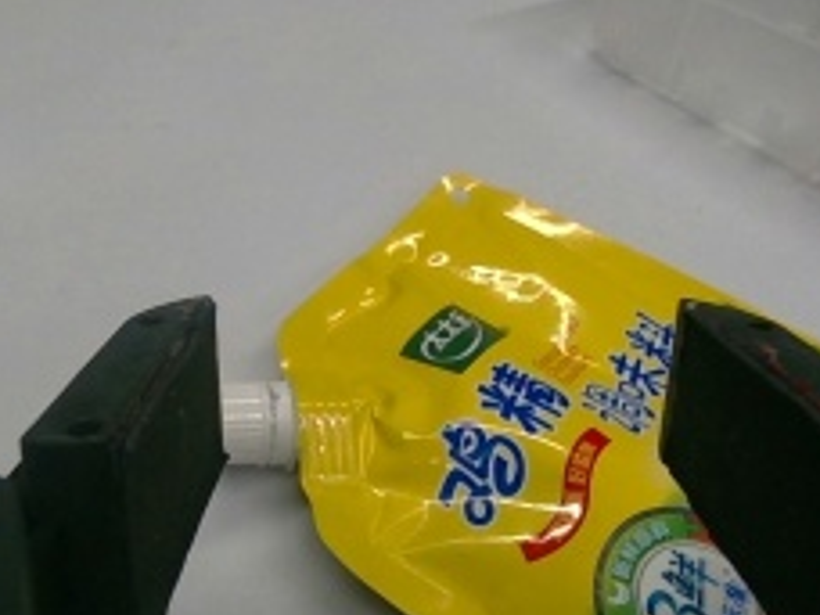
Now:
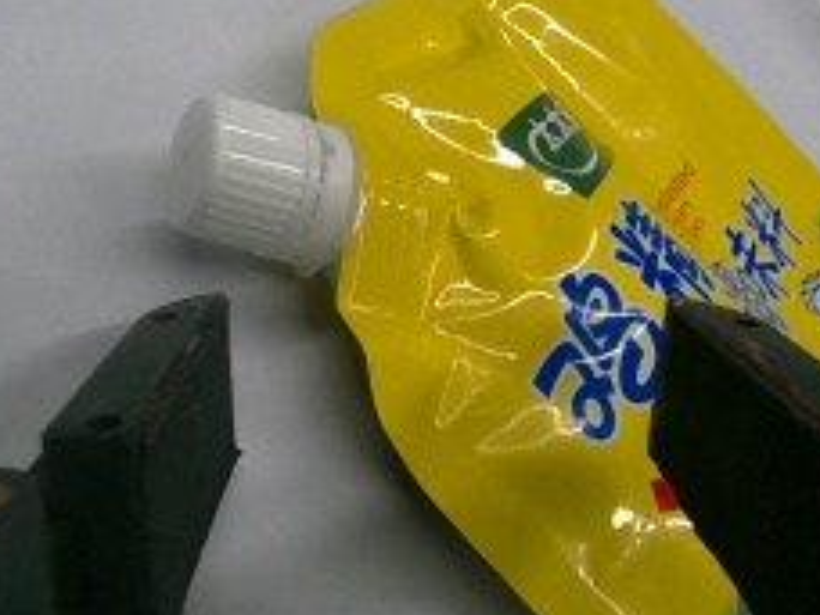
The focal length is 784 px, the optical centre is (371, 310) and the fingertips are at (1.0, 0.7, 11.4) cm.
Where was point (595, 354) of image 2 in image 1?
[475, 471]
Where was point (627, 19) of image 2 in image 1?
[521, 229]
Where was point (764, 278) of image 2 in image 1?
[648, 383]
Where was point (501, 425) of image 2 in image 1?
[416, 531]
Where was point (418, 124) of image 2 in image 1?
[350, 359]
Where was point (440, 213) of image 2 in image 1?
[362, 411]
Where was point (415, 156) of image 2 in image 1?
[345, 381]
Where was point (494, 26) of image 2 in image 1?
[414, 273]
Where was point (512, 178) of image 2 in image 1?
[411, 374]
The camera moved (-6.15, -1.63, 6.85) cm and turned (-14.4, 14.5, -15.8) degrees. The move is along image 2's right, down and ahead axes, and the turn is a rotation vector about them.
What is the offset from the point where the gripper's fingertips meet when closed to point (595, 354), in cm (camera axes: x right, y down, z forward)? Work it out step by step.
Match in image 1: (475, 471)
Lens distortion: small
Corrected for the turn = (475, 471) rotated by (14.4, -14.5, 15.8) degrees = (257, 268)
Shift in x = 257 − 595 = -338 px
Pixels from centre = 257 − 371 = -114 px
Depth = (focal length × move right − pixels from centre × move ahead) ÷ shift = (784 × (-6.15) − (-114) × 6.85) ÷ (-338) = (-4821.6 − (-780.9)) ÷ (-338) = -4040.7 ÷ (-338) = 12.0 cm
Right of the camera = (x − centre x) × depth ÷ focal length = (595 − 371) × 12.0 ÷ 784 = 3.4 cm
Down from the camera = (y − centre y) × depth ÷ focal length = (354 − 310) × 12.0 ÷ 784 = 0.7 cm
From the fingertips = (right, down, depth) − fingertips = (3.4, 0.7, 12.0) − (1.0, 0.7, 11.4) = (2.4, 0.0, 0.6) cm
Would closing now pinch that exact spot? maybe
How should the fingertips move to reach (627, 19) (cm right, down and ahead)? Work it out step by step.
Match in image 1: (521, 229)
Lens distortion: small
Corrected for the turn = (521, 229) rotated by (14.4, -14.5, 15.8) degrees = (370, 44)
Shift in x = 370 − 627 = -257 px
Pixels from centre = 370 − 371 = -1 px
Depth = (focal length × move right − pixels from centre × move ahead) ÷ shift = (784 × (-6.15) − (-1) × 6.85) ÷ (-257) = (-4821.6 − (-6.85)) ÷ (-257) = -4814.75 ÷ (-257) = 18.7 cm
Right of the camera = (x − centre x) × depth ÷ focal length = (627 − 371) × 18.7 ÷ 784 = 6.1 cm
Down from the camera = (y − centre y) × depth ÷ focal length = (19 − 310) × 18.7 ÷ 784 = -6.9 cm
From the fingertips = (right, down, depth) − fingertips = (6.1, -6.9, 18.7) − (1.0, 0.7, 11.4) = (5.1, -7.6, 7.3) cm
Would closing now pinch that exact spot? no
